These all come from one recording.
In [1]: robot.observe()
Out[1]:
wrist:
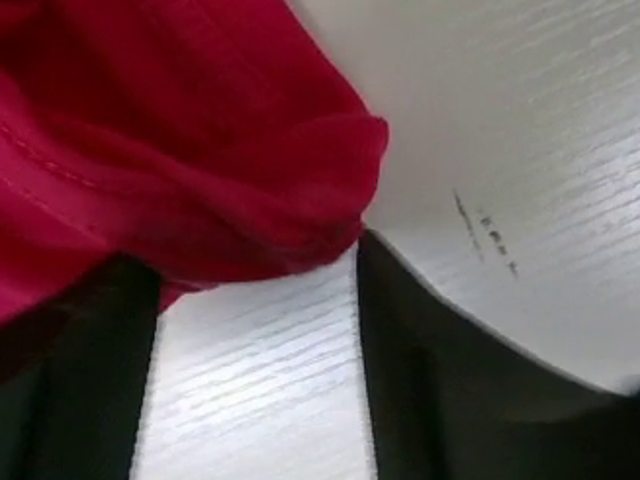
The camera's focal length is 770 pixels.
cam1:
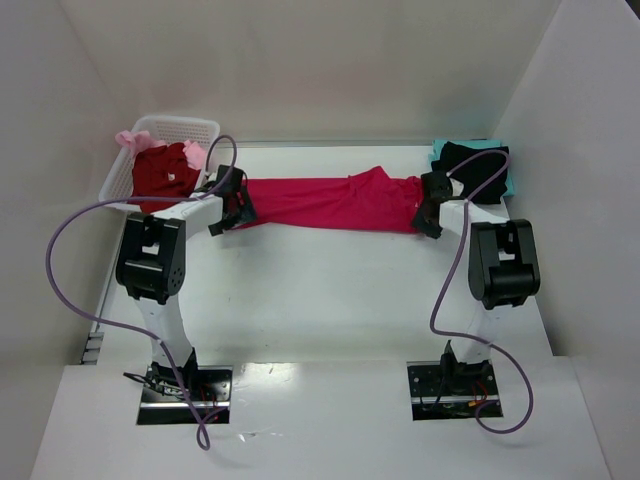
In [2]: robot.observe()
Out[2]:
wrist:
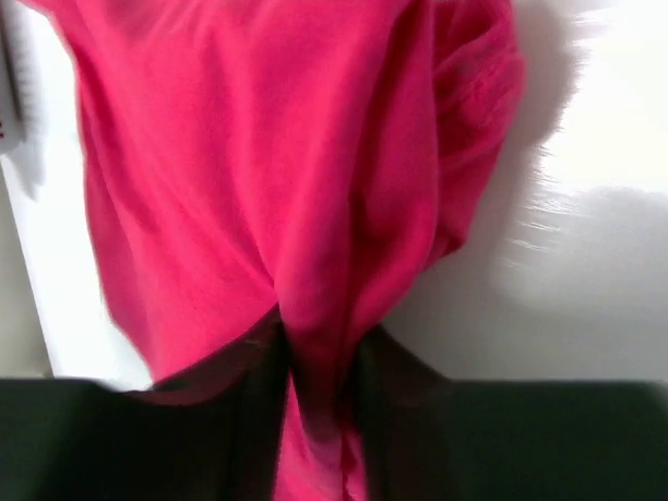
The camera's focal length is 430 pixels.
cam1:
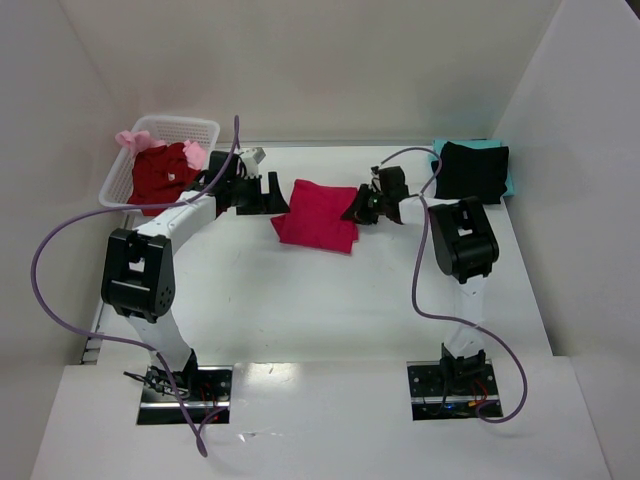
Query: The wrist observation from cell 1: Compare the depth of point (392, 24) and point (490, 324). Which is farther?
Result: Point (490, 324).
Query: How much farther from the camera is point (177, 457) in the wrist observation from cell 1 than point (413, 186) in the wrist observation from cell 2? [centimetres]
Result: 9.3 cm.
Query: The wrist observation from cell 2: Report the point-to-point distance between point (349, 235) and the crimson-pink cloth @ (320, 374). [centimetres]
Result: 3.9 cm.
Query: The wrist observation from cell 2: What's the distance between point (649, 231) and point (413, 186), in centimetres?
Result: 4.9 cm.
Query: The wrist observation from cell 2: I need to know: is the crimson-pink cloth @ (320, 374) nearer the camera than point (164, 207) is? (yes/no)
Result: Yes.
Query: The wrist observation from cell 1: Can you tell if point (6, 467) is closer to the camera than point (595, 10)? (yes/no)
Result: Yes.
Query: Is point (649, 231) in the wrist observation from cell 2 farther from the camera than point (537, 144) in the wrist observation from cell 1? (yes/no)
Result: No.
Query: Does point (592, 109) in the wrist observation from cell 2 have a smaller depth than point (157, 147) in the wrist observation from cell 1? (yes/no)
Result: Yes.
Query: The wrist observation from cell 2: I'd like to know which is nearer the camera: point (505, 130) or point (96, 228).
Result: Point (505, 130).
